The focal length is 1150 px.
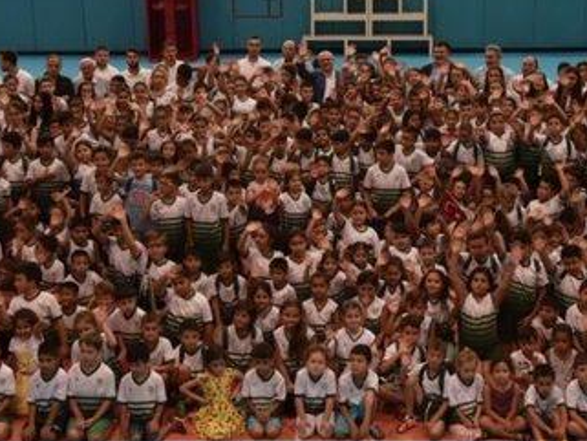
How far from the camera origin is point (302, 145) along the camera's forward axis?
1155 centimetres

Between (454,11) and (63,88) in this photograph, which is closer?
(63,88)

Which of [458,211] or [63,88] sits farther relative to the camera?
[63,88]

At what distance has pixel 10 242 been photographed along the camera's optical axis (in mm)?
10690

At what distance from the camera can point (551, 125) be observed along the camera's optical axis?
11.7 meters

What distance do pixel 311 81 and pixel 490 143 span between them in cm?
332

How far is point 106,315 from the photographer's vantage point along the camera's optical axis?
9.65m

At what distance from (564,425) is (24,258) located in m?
4.82

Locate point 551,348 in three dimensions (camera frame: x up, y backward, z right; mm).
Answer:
(-1020, -9185, 2057)

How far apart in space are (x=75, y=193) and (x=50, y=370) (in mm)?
3072

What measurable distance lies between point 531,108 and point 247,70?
4347 millimetres

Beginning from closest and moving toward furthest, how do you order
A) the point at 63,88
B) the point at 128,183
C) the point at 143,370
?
1. the point at 143,370
2. the point at 128,183
3. the point at 63,88

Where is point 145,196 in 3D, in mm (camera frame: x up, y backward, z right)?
(231, -11151, -1427)

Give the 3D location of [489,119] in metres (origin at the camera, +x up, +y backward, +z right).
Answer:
(1.06, -12.11, 2.07)

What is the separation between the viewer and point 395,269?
965 cm

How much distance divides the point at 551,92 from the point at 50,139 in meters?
5.72

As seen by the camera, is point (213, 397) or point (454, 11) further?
point (454, 11)

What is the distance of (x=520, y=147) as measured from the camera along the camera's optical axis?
39.5ft

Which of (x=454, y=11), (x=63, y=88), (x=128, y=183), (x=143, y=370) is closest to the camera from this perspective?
(x=143, y=370)

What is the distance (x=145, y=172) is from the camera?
11210 mm

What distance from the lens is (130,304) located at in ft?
31.3

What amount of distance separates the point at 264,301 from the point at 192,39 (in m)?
11.4

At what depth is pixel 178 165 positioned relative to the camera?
1135 cm
